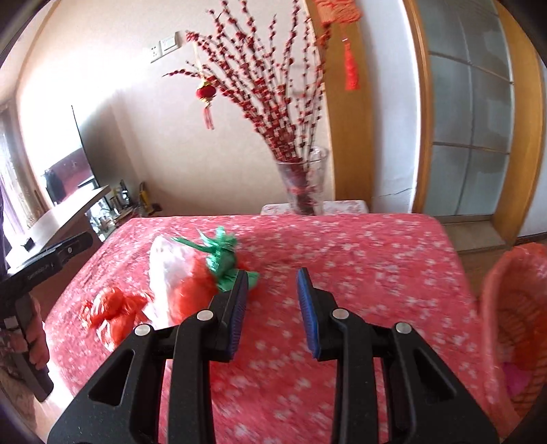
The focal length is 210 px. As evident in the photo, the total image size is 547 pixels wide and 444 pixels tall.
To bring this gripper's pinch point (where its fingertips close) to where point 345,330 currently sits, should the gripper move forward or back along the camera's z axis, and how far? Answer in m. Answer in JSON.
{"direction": "back", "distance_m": 0.061}

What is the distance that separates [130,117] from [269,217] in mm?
981

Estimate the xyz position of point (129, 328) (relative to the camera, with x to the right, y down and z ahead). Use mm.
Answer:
(-175, 129, 189)

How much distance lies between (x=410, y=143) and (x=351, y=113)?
265 millimetres

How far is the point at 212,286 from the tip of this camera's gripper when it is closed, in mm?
104

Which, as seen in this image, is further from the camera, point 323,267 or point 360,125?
point 360,125

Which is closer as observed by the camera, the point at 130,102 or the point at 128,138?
the point at 130,102

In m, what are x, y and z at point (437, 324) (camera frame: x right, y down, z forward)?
(0.164, 0.101, 0.143)

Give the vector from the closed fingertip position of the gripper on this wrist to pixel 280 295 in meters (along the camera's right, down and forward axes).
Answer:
(0.007, 0.044, 0.093)

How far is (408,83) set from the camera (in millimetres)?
508

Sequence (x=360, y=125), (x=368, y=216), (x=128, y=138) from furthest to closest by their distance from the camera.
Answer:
(x=128, y=138)
(x=360, y=125)
(x=368, y=216)

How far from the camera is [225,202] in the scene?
3.271 feet

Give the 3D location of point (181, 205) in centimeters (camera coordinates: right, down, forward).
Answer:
(-49.4, -9.2, 106.8)

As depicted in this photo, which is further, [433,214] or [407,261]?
[433,214]

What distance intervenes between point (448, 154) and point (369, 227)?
43.61 inches

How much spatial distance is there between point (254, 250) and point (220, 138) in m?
0.666

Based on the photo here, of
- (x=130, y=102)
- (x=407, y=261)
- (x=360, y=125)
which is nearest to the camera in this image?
(x=407, y=261)

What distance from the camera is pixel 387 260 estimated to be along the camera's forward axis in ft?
0.751

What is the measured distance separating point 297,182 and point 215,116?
51.0 cm

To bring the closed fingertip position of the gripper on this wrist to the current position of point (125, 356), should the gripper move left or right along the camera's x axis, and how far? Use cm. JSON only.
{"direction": "left", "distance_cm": 5.4}

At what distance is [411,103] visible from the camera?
0.549m

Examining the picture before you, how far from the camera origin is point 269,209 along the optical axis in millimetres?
762

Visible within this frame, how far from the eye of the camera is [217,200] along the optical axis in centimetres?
100.2

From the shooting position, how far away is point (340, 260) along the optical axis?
247 mm

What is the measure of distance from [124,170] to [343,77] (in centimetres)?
121.7

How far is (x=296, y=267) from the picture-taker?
0.829ft

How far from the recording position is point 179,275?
212 mm
